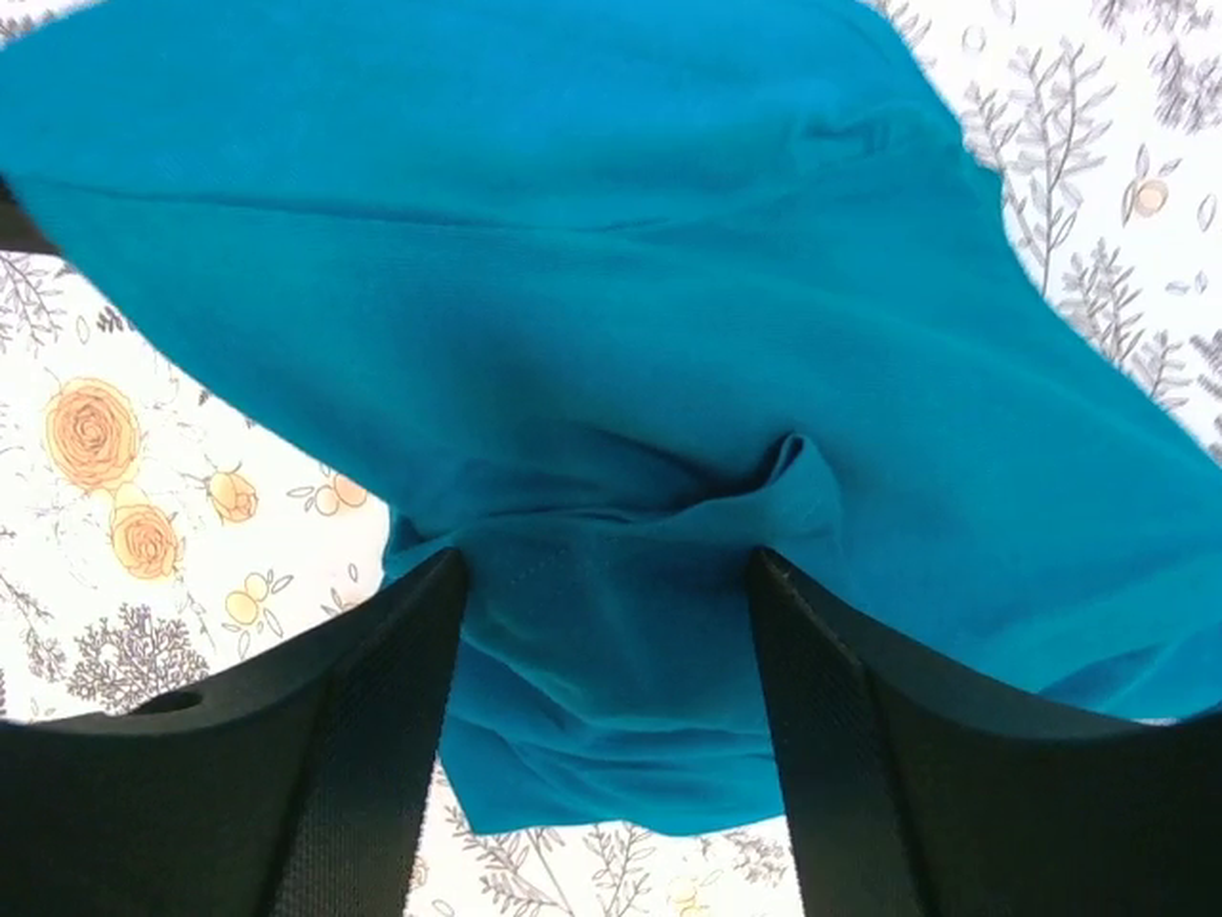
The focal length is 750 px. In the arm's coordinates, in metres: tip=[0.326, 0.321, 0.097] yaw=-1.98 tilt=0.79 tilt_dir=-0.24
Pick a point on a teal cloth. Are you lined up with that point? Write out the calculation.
Teal cloth: at (646, 291)
Where the gripper would land, going straight down: (604, 563)
Error right in the image ≈ 0.009 m
Error up in the image ≈ 0.052 m
Image right, in the arm's axes = (cos(yaw), sin(yaw)) = (cos(-1.98), sin(-1.98)) = (-0.398, -0.917)
Image up, in the arm's axes = (-sin(yaw), cos(yaw)) = (0.917, -0.398)
Move = error right × image right + error up × image up = 0.009 × (-0.398, -0.917) + 0.052 × (0.917, -0.398) = (0.044, -0.029) m
Goal = tip + move = (0.326, 0.321) + (0.044, -0.029) = (0.370, 0.292) m
Distance to move = √(0.044² + (-0.029)²) = 0.053 m
Lined up (within 0.02 m)? 0.053 ≥ 0.02, so no
